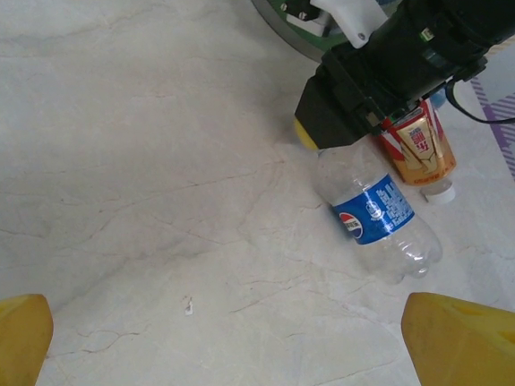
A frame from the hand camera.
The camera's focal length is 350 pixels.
<question>If someone looks at this photo as it is, which side, left or right, should they search for the bottle at (400, 246)?</question>
<answer>Right</answer>
<question>Someone facing the camera is told to glance toward the bottle at (400, 246). With 12 o'clock straight ahead, should they glance nearer 3 o'clock or 9 o'clock?</question>
<answer>9 o'clock</answer>
